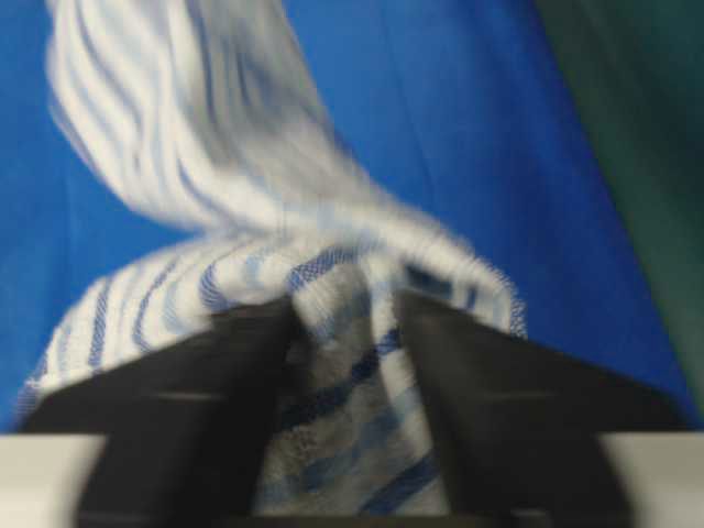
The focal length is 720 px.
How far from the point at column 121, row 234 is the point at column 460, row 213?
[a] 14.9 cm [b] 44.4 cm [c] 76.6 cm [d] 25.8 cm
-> d
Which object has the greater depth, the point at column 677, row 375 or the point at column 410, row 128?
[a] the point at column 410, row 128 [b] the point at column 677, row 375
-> a
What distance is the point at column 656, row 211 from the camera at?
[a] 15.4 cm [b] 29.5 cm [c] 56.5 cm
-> c
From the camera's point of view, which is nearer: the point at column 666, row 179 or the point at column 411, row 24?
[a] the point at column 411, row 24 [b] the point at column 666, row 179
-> b
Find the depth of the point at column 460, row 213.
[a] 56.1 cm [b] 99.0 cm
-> a
